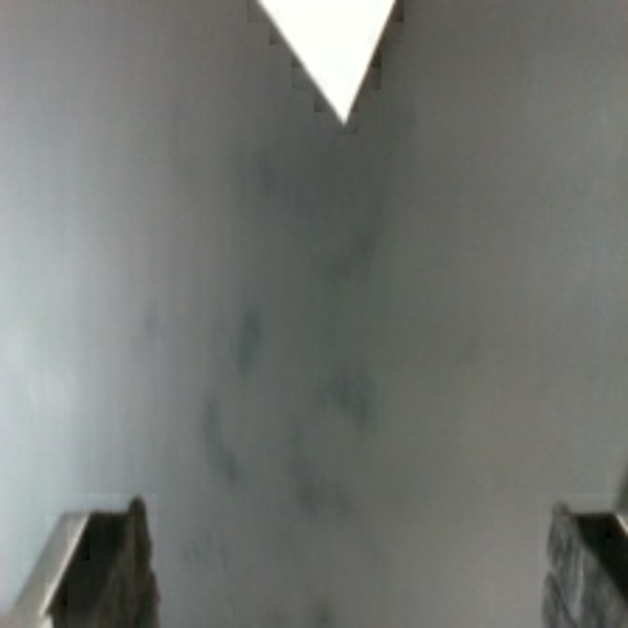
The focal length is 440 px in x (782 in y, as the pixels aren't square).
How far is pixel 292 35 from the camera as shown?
0.146 metres

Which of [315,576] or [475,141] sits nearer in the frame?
[475,141]

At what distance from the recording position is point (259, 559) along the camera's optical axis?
0.619ft

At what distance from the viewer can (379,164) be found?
0.154 m

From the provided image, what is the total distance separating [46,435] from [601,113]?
21.7 centimetres

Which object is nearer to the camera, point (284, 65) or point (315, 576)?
point (284, 65)

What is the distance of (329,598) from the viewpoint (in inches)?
7.53

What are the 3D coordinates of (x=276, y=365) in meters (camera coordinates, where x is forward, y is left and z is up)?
(0.170, 0.016, -0.012)

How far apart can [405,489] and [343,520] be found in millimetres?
26

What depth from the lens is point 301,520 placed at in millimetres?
184

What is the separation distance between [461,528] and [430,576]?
18 millimetres

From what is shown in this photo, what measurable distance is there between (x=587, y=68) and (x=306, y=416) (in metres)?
0.118

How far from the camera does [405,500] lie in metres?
0.180

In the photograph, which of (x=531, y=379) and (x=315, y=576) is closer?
(x=531, y=379)

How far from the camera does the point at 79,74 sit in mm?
152

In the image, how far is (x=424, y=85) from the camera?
148 mm

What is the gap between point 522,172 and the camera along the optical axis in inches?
6.00

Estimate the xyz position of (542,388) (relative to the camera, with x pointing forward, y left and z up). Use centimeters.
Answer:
(16.8, -8.5, -1.7)

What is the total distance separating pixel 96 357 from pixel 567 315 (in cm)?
17.7

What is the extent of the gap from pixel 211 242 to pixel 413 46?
8.0cm

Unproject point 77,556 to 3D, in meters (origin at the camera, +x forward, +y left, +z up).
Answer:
(0.071, 0.039, -0.022)
